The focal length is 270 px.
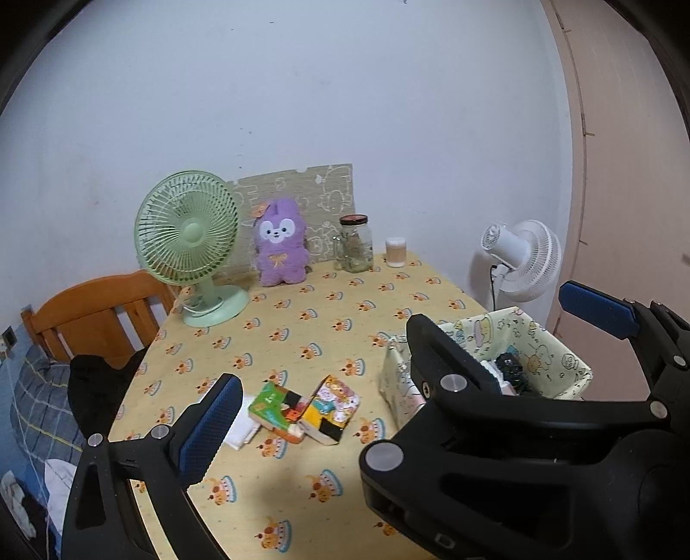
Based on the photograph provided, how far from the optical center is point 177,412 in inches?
12.30

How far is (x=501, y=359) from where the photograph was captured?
0.943ft

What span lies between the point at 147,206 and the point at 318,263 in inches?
19.95

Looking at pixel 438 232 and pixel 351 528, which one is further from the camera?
pixel 438 232

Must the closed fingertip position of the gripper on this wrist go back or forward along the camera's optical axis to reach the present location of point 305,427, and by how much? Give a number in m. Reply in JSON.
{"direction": "forward", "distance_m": 0.132}

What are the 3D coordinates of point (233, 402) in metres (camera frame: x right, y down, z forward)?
(-0.048, 0.043, 0.098)

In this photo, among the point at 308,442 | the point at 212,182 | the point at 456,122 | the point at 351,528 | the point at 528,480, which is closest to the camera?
the point at 528,480

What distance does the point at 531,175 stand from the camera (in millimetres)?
789

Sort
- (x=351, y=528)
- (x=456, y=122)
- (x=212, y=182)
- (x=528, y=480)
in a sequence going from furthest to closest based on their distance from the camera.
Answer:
1. (x=456, y=122)
2. (x=212, y=182)
3. (x=351, y=528)
4. (x=528, y=480)

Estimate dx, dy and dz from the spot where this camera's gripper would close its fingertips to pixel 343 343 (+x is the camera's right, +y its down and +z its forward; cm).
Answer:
(-0.7, 3.5, 30.8)

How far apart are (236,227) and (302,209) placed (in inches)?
10.08

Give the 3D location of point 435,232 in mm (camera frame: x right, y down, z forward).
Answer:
(288, -225, 820)

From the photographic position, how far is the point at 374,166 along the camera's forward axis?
681 millimetres

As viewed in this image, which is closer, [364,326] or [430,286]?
[364,326]

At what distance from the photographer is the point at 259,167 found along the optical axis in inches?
24.00

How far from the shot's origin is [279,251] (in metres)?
0.624

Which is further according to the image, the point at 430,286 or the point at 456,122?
the point at 456,122

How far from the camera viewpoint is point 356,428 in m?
0.292

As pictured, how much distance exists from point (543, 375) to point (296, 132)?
2.418ft

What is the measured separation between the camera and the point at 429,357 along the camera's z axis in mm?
84

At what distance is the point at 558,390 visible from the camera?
0.228m

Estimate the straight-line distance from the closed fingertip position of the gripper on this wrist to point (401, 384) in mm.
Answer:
125

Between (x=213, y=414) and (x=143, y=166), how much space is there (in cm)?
78.4

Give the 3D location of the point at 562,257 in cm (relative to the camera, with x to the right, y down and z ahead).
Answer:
(105.1, -21.6, 97.9)

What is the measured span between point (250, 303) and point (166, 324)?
0.742 feet

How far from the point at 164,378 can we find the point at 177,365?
0.037 metres

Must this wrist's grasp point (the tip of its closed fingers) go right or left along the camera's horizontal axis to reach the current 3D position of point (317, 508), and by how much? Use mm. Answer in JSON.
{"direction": "left", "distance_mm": 30}
